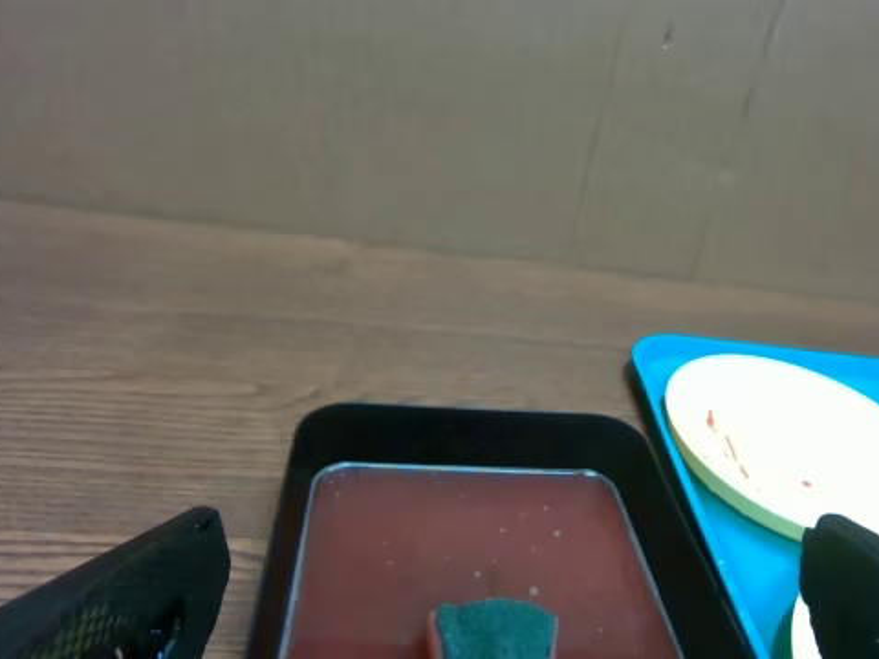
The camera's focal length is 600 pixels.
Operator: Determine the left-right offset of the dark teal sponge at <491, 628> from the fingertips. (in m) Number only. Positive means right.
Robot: -0.010
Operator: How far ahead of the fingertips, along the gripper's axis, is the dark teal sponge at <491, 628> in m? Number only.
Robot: 0.085
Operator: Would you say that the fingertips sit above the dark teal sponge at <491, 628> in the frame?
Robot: yes
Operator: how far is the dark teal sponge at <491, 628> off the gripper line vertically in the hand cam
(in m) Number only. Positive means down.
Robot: 0.133
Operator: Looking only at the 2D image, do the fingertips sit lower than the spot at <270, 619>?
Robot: no
